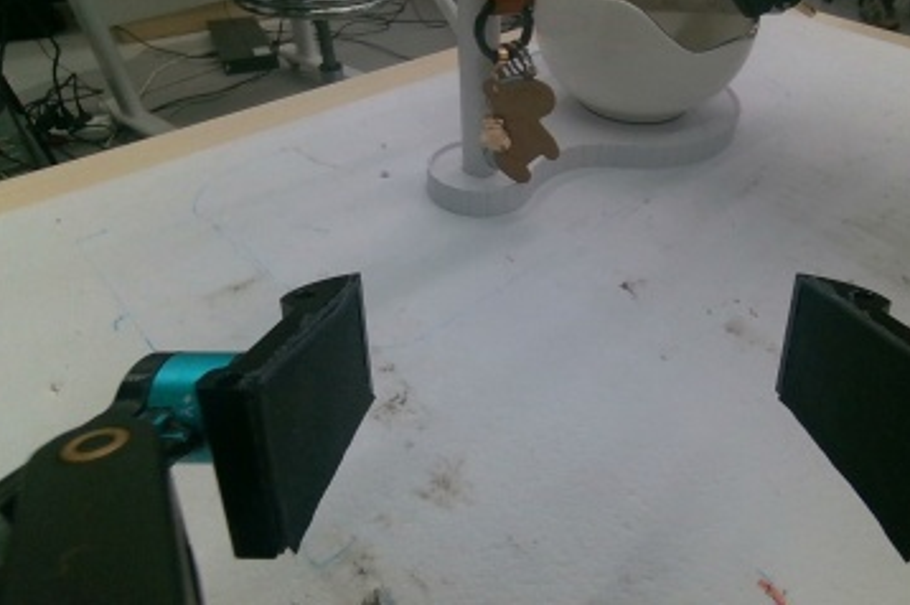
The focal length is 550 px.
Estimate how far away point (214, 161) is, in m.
0.322
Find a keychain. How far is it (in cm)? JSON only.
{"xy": [517, 141], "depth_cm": 27.1}
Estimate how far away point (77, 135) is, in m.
1.497
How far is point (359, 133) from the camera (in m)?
0.353
